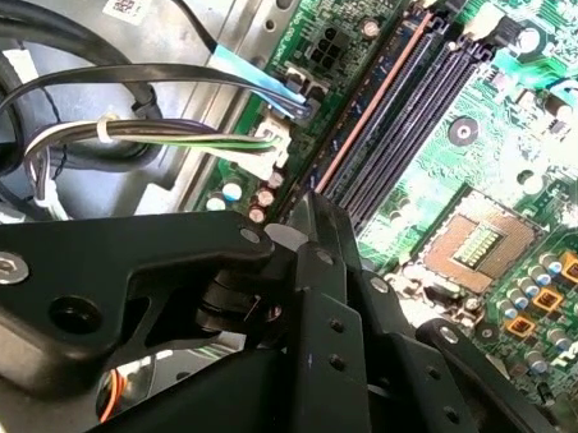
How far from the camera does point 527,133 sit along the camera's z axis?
0.665ft

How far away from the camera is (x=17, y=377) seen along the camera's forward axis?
6.4 cm

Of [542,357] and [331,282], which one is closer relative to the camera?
[331,282]

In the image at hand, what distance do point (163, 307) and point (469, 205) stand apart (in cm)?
15.5

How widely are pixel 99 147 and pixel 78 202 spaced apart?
30 mm

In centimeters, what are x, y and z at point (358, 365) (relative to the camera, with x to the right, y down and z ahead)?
(1.1, 2.5, 8.2)

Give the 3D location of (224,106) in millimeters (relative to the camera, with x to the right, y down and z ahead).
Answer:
(-26, -45, 211)

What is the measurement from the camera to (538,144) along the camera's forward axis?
0.205 metres

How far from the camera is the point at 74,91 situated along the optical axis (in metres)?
0.212

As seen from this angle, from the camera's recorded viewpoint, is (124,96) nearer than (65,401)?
No

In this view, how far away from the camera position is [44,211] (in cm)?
18.5

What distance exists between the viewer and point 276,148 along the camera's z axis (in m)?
0.183

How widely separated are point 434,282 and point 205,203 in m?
0.111

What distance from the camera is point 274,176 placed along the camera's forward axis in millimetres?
200

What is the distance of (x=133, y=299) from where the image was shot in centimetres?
8.9

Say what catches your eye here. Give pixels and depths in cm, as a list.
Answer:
- ram (333, 171): 17.8 cm

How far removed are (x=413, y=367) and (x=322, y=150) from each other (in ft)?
0.391

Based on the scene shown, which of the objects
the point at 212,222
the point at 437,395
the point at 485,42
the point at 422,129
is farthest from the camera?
the point at 422,129
